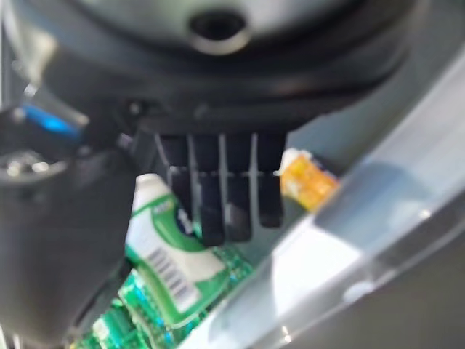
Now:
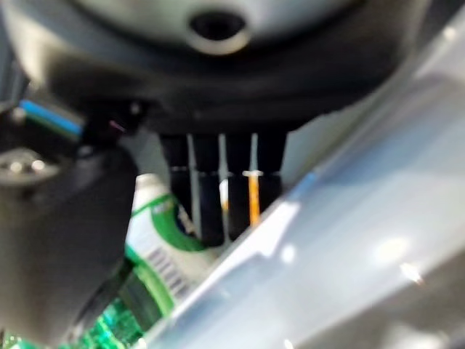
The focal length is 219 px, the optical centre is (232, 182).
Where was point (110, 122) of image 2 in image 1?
on the gripper
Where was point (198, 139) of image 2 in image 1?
on the gripper
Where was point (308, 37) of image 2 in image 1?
on the gripper
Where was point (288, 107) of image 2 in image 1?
on the gripper
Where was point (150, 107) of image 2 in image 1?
on the gripper
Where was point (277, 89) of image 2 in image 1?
on the gripper
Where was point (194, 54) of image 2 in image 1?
on the gripper
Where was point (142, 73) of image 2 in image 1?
on the gripper
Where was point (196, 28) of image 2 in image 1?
on the gripper
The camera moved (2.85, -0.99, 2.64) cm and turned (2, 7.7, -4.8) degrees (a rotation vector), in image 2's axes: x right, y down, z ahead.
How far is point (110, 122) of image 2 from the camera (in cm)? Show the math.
Match in image 1: it moves with the camera, so can't triangulate
Depth ≈ 5.7 cm
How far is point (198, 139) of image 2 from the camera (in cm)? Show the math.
Match in image 1: it moves with the camera, so can't triangulate
Depth ≈ 11.9 cm
